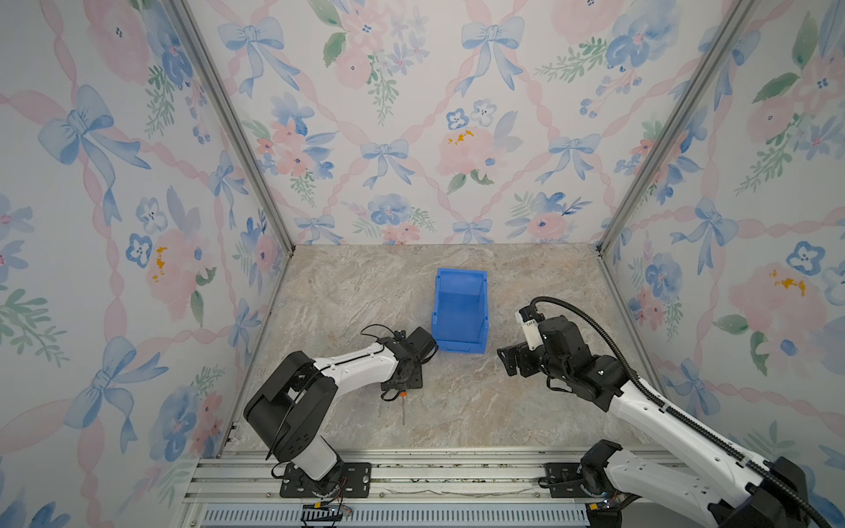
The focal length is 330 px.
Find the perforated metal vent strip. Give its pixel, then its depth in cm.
(278, 516), 71.5 cm
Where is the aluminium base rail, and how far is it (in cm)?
(397, 476), 77.5 cm
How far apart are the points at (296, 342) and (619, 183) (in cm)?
112.2
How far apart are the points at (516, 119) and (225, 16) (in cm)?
72.6
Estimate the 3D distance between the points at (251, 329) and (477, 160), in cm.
86.8
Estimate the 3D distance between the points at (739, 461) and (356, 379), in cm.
53.7
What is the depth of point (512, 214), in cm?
115.2
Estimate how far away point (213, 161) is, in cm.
85.6
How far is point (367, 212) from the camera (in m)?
1.144
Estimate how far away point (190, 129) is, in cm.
76.2
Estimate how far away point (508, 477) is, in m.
0.773
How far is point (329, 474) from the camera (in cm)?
65.2
